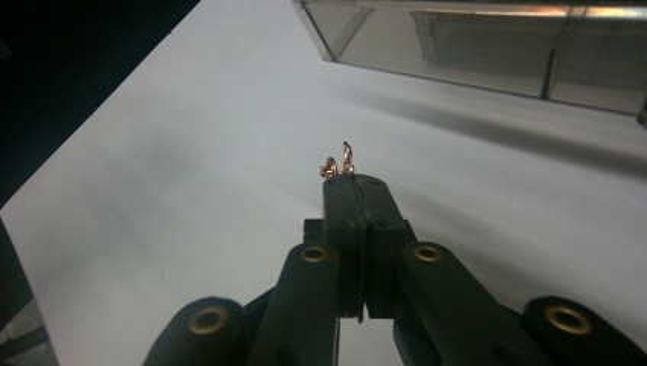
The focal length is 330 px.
> Which is closer: the point at [505, 141], the point at [446, 272]?
point at [446, 272]
> When you look at this photo, can you tell me which of the two, the point at [263, 69] or the point at [48, 180], is positioned farther away from the camera that took it?
point at [48, 180]
> What is the depth separation between the point at [409, 171] and the point at [165, 96], the farther of the two (cm)?
14.3
